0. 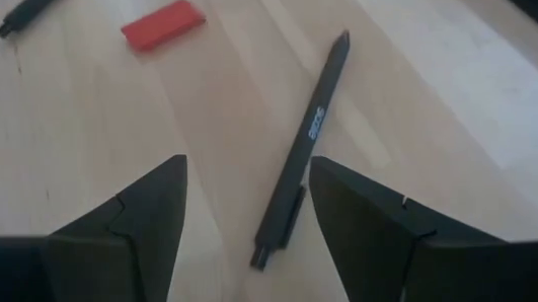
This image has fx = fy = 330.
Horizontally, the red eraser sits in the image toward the left.
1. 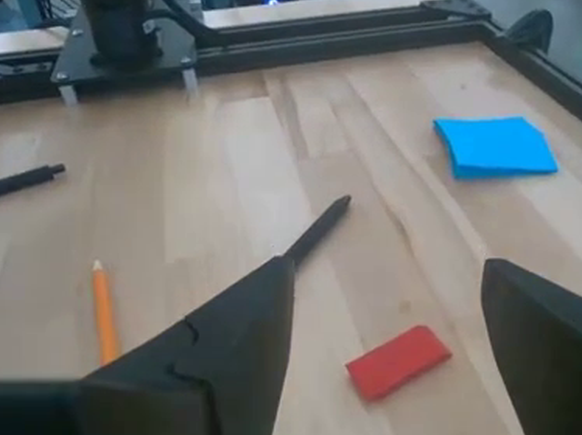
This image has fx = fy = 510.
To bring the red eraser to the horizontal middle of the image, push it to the left.
